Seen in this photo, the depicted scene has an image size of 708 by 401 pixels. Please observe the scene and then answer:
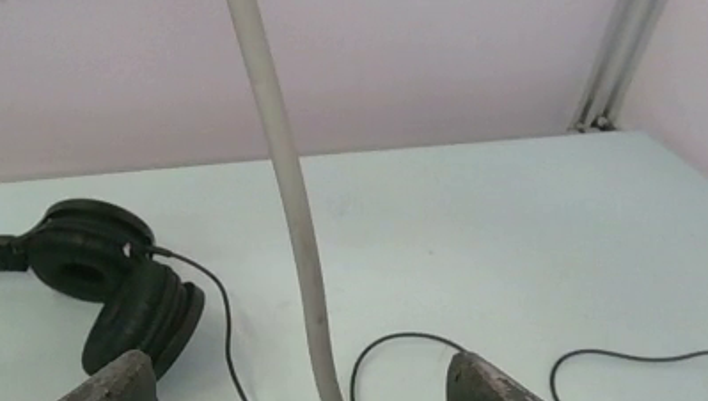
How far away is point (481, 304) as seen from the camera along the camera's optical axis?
51.7 centimetres

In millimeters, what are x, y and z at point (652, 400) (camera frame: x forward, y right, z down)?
(468, 182, 123)

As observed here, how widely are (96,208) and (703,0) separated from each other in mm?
602

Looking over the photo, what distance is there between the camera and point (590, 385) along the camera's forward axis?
18.44 inches

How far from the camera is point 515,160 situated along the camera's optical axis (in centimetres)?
70.2

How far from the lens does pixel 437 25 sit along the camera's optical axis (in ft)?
2.372

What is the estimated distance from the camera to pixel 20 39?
564 millimetres

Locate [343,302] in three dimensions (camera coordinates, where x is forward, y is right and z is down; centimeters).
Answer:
(49.3, -0.7, 6.7)

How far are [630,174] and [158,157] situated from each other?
42.6cm

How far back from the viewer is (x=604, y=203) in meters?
0.667

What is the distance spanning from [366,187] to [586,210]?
0.610 feet

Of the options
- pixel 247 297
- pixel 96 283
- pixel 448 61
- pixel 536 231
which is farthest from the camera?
pixel 448 61

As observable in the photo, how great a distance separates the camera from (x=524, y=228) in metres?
0.610

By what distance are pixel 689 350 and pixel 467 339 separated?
15.6 centimetres

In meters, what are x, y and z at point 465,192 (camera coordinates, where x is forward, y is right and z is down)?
(0.641, 0.091, -0.005)

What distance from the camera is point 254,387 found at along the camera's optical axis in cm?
41.5

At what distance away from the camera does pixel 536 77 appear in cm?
81.3

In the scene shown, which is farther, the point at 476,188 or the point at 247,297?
the point at 476,188

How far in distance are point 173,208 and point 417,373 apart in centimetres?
21.7

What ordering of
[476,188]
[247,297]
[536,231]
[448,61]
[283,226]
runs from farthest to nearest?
[448,61] > [476,188] > [536,231] > [283,226] > [247,297]

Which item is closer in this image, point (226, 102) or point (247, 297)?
point (247, 297)

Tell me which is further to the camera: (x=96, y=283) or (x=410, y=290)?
(x=410, y=290)

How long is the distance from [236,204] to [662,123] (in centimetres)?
46.7
